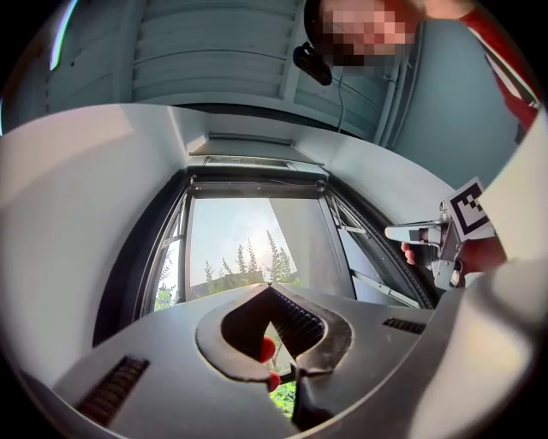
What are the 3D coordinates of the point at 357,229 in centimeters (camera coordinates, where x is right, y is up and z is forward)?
(35.5, -4.5, 49.1)

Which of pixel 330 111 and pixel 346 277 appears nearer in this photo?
pixel 346 277

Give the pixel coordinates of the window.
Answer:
[253, 244]

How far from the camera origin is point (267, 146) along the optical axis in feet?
3.072

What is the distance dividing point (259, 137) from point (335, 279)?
1.189m

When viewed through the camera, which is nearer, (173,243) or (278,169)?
(173,243)

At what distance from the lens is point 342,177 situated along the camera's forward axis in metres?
0.634

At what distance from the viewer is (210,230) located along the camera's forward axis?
0.490 metres

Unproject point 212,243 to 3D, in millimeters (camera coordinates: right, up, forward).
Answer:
(-231, -97, 469)

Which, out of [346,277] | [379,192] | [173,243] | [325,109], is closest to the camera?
[173,243]

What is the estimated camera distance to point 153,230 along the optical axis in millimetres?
236

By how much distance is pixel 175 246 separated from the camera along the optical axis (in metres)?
0.377

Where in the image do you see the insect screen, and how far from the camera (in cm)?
[257,186], 56.8 cm

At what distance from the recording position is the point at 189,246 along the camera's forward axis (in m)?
0.433

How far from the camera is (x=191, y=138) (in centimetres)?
52.4

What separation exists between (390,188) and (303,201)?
40.9cm

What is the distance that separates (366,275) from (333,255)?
7.04 inches

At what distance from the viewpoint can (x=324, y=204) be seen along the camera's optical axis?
26.36 inches

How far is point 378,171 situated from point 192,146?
869 millimetres
